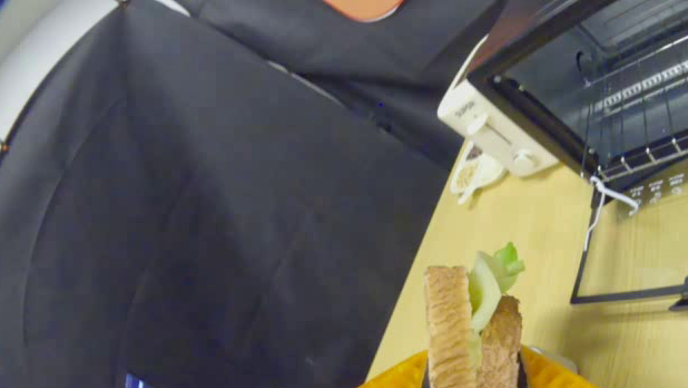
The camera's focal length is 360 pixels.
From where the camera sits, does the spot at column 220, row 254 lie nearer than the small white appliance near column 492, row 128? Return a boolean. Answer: false
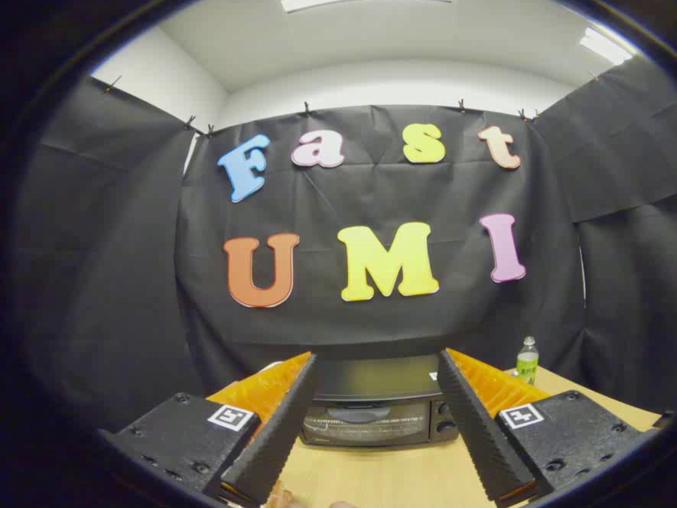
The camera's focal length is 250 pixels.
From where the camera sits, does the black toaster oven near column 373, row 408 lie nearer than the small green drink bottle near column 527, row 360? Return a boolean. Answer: true
